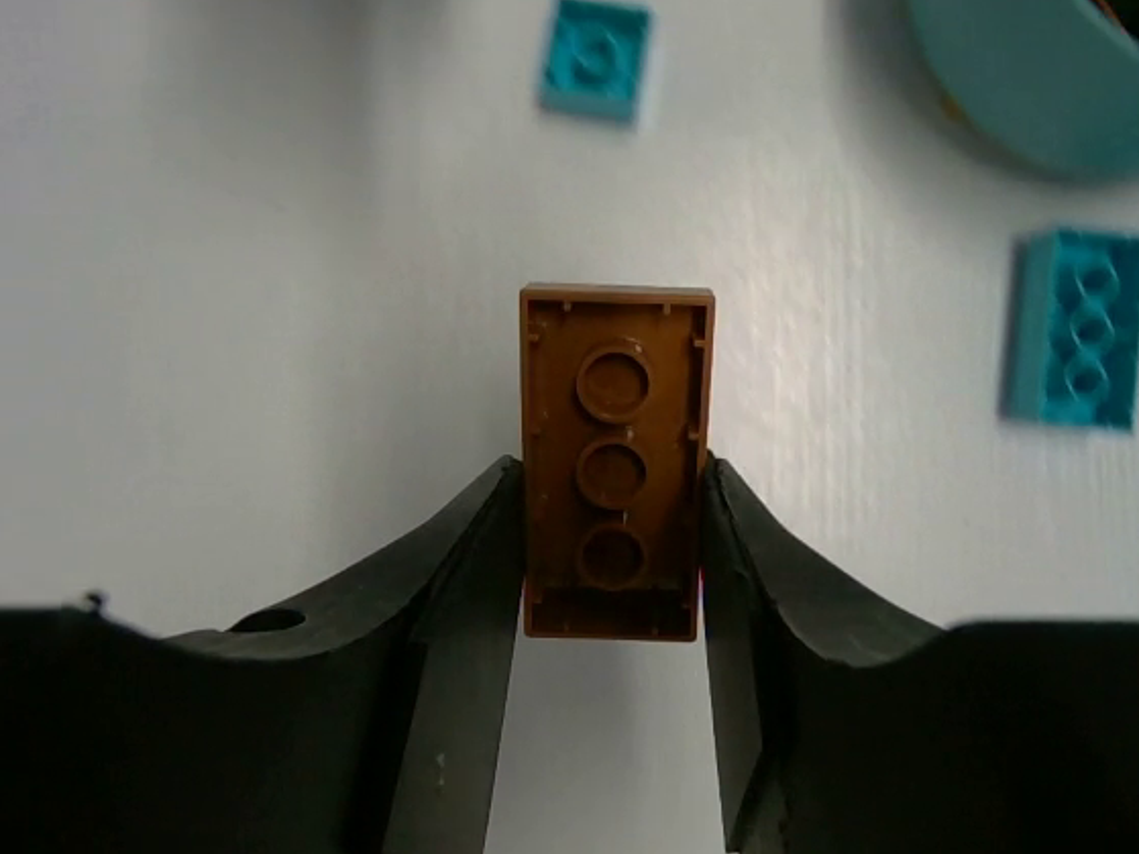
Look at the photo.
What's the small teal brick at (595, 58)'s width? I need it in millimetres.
Approximately 33 millimetres
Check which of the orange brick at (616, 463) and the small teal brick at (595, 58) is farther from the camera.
The small teal brick
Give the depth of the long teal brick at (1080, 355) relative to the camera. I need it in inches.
Approximately 10 inches
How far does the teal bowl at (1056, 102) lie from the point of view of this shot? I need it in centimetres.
Approximately 21 centimetres
